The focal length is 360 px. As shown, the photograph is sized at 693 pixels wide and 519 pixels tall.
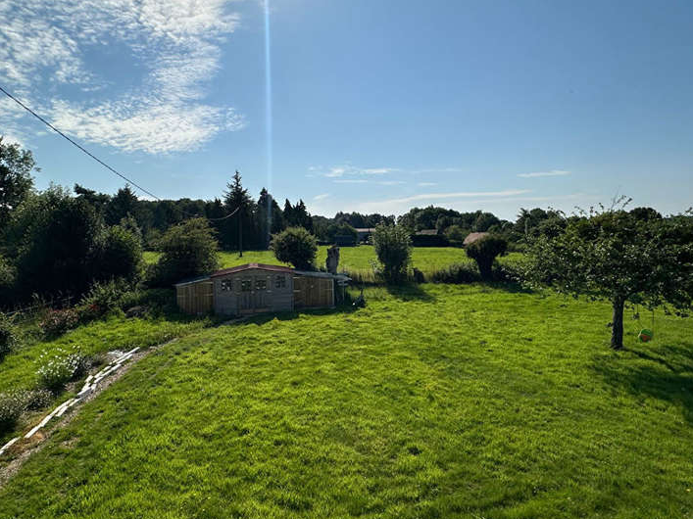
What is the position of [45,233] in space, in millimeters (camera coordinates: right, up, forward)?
(-20182, 1872, 23554)

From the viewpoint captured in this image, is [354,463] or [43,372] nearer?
[354,463]

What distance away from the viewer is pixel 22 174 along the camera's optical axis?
148 feet

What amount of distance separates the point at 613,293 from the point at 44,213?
3266cm

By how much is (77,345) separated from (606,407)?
19.6m

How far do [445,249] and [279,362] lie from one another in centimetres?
5164

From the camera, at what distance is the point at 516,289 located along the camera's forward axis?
28399 mm

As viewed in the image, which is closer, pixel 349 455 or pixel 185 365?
pixel 349 455

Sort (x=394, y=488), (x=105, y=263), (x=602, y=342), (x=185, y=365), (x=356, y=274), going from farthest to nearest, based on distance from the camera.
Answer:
(x=356, y=274) → (x=105, y=263) → (x=602, y=342) → (x=185, y=365) → (x=394, y=488)

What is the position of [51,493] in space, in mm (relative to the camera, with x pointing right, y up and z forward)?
(-5648, -4403, 7213)

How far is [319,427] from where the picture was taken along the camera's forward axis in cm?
930

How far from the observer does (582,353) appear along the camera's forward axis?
1487 centimetres

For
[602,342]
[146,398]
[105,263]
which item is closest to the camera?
[146,398]

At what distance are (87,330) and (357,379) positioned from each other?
14287 millimetres

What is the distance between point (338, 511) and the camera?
6579 millimetres

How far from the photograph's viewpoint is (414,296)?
26.8 meters

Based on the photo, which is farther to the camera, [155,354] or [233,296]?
[233,296]

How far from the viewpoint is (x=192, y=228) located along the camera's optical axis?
26187 mm

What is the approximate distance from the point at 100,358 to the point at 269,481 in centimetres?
1133

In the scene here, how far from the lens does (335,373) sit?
12727mm

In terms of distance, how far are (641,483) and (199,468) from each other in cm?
871

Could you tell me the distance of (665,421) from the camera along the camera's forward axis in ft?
32.4

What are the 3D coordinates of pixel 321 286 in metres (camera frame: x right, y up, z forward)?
(-1.67, -1.63, 24.05)
